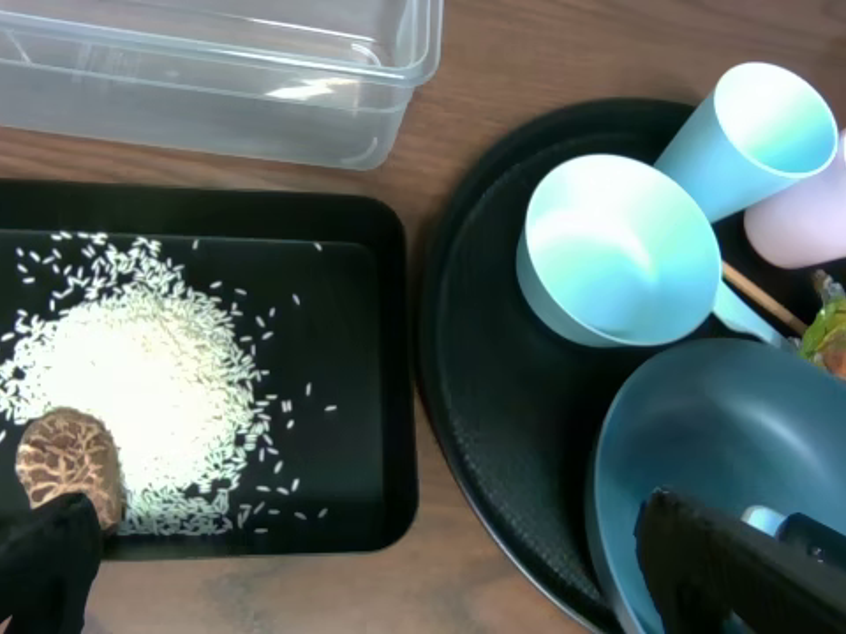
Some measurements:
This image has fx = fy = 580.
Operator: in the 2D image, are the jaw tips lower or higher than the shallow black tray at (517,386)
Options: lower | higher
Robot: lower
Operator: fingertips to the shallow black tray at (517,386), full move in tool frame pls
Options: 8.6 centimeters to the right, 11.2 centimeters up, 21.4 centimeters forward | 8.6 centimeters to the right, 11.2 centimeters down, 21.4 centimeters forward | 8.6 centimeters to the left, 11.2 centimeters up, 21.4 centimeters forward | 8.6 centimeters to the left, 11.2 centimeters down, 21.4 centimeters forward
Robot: 8.6 centimeters to the right, 11.2 centimeters down, 21.4 centimeters forward
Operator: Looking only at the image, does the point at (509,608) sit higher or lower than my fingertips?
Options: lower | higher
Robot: lower
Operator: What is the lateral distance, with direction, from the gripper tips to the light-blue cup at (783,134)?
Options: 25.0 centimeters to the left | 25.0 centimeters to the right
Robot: 25.0 centimeters to the right
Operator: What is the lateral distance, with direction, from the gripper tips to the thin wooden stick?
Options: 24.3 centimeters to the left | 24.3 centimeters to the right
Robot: 24.3 centimeters to the right
